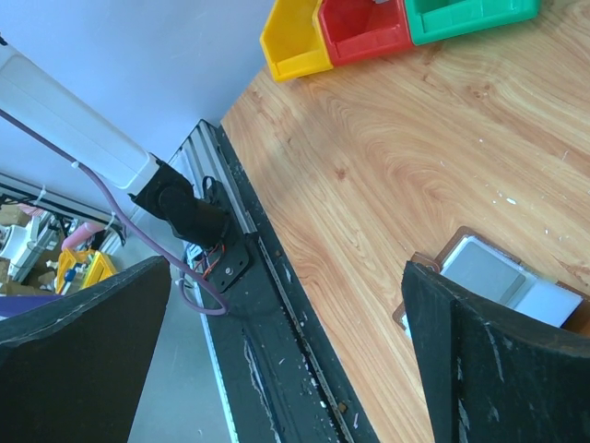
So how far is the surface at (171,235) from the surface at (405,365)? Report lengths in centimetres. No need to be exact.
That's roughly 50 cm.
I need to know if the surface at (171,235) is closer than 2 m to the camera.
Yes.
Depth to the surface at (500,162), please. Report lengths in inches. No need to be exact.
Somewhere near 13 in.
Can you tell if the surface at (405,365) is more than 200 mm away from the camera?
Yes.
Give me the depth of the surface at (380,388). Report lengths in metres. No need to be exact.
Roughly 0.34 m from the viewpoint.
